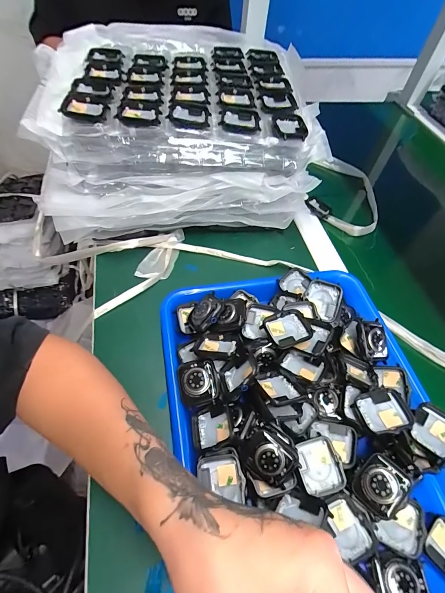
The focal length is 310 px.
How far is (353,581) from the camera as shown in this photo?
16.5 cm

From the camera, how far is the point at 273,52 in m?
0.462

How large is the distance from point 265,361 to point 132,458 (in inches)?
5.98

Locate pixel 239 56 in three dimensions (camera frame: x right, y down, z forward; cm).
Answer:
(2.5, -35.1, 44.6)

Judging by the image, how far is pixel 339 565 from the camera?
5.87 inches

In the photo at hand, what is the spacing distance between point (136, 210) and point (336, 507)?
0.377 meters

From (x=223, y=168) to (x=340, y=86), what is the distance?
1262 millimetres

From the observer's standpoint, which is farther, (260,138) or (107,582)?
(260,138)

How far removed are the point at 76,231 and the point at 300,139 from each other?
29.3 centimetres

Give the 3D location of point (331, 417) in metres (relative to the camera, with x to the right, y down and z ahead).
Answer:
(0.104, 0.115, 0.290)

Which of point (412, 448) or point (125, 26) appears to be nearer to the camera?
point (412, 448)

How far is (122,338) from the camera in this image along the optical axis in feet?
1.391

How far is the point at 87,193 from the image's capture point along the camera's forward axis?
0.385 m

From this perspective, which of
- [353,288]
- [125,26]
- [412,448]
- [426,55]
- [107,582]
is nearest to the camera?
[107,582]

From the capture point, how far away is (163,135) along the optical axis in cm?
34.5

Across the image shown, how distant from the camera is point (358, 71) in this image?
1.244 meters

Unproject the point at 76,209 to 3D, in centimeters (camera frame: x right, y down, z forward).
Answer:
(-18.2, -10.9, 38.1)

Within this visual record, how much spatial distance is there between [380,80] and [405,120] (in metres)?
0.711

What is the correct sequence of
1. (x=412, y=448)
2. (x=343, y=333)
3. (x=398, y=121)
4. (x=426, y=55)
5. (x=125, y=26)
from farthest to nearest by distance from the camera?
1. (x=398, y=121)
2. (x=426, y=55)
3. (x=125, y=26)
4. (x=343, y=333)
5. (x=412, y=448)

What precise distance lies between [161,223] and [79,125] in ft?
0.463

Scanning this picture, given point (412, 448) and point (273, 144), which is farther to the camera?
point (273, 144)

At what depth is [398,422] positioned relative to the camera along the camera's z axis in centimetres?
27.5

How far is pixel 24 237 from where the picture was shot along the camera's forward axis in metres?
0.838
